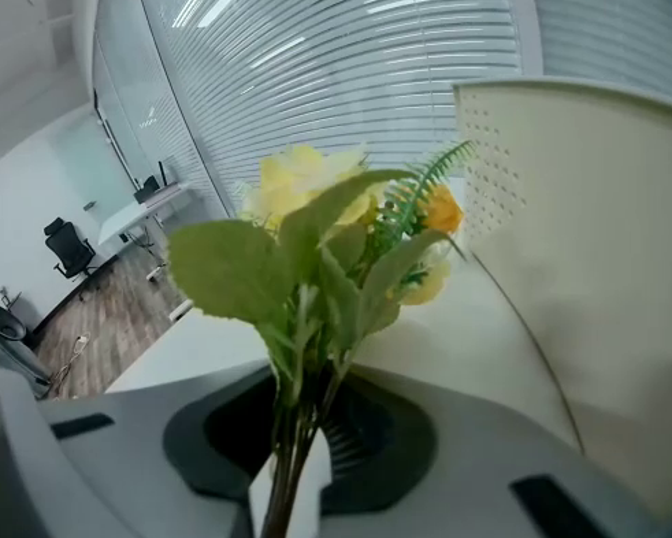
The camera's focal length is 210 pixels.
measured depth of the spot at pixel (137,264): 1996 millimeters
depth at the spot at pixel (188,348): 148 millimeters
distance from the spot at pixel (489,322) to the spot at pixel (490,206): 81 millimeters
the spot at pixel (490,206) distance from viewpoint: 127 millimeters
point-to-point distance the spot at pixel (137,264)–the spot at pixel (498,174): 3273 millimeters
